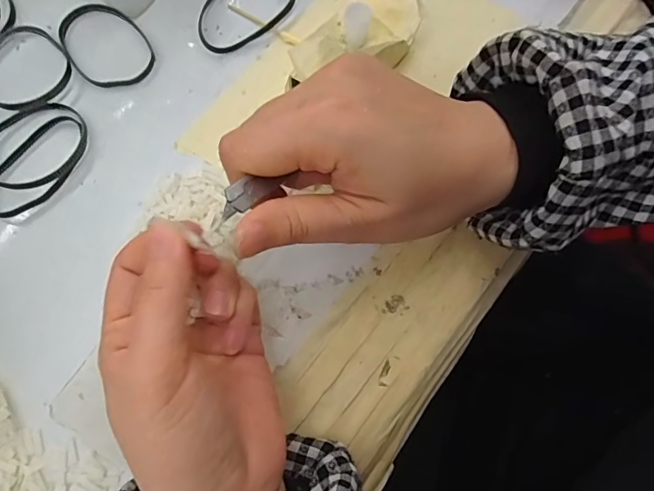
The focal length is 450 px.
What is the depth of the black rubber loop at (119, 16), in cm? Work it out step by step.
Opposite edges: (73, 9), (137, 85)
Real size ≈ 6.3 cm
Size in pixels = √((137 − 73)² + (85 − 9)²) = 99 px
Depth = focal length × real size ÷ size in pixels = 450 × 6.3 ÷ 99 = 28.6 cm
